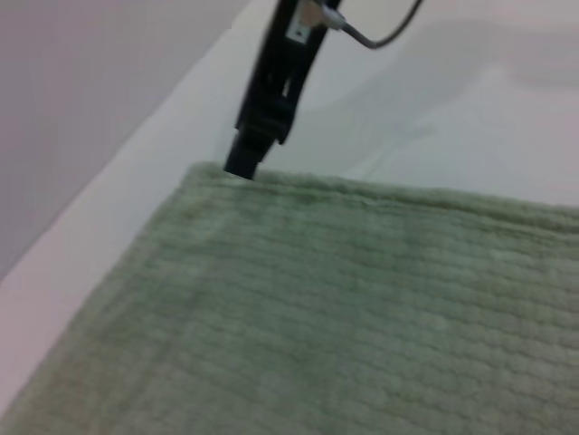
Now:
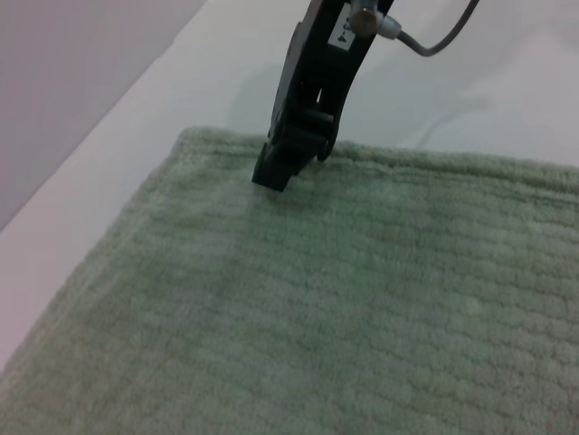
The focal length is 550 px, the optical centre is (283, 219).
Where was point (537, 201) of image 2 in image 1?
[499, 232]
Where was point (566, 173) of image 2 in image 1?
[524, 207]
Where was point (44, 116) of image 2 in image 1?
[66, 152]
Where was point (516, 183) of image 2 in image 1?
[481, 216]
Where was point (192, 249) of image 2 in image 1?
[197, 273]
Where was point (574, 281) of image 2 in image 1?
[527, 301]
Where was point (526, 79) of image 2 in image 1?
[495, 122]
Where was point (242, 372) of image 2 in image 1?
[241, 381]
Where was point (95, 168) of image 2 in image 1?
[110, 198]
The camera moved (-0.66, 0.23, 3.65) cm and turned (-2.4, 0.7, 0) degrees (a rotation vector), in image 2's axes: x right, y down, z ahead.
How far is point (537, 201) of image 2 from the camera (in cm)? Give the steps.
In image 1: (499, 232)
Lens distortion: small
Corrected for the turn = (499, 232) rotated by (2.4, -0.7, 0) degrees = (491, 209)
Parallax in x = 491 - 537 = -46 px
Pixels from centre = 491 - 283 = 208 px
Depth = (focal length * move right - pixels from centre * move ahead) / parallax = (550 * (-0.66) - 208 * 3.65) / (-46) = (-363 - 759.2) / (-46) = -1122.2 / (-46) = 24.4 cm
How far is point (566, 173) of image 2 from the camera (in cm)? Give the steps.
In image 1: (524, 207)
Lens distortion: small
Corrected for the turn = (524, 207) rotated by (2.4, -0.7, 0) degrees = (516, 184)
Parallax in x = 516 - 566 = -50 px
Pixels from centre = 516 - 283 = 233 px
Depth = (focal length * move right - pixels from centre * move ahead) / parallax = (550 * (-0.66) - 233 * 3.65) / (-50) = (-363 - 850.45) / (-50) = -1213.45 / (-50) = 24.3 cm
